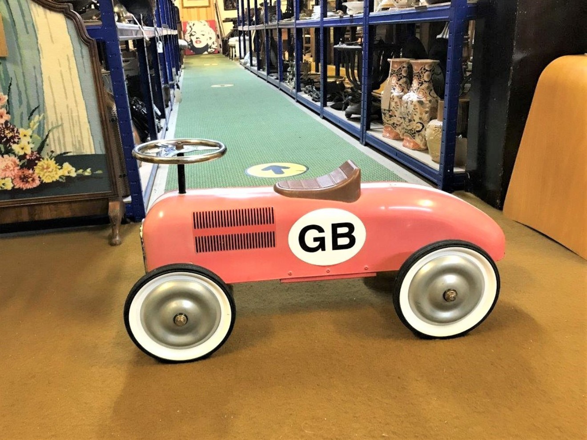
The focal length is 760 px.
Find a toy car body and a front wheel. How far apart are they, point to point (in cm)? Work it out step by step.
Toy car body: pixel (309, 253), depth ≈ 158.0 cm
Front wheel: pixel (179, 313), depth ≈ 149.4 cm
Gap across the image ≈ 28.4 cm
Depth gap = 158.0 - 149.4 = 8.6 cm
Straight-line distance = sqrt(gap across the image^2 + depth gap^2) = sqrt(28.4^2 + 8.6^2) = 29.7 cm
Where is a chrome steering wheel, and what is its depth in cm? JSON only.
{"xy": [178, 150], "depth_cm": 156.7}
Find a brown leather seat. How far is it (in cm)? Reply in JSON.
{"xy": [326, 185], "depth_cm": 159.0}
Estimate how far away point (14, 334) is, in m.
1.646
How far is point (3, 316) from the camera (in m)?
1.719
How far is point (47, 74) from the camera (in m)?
2.021
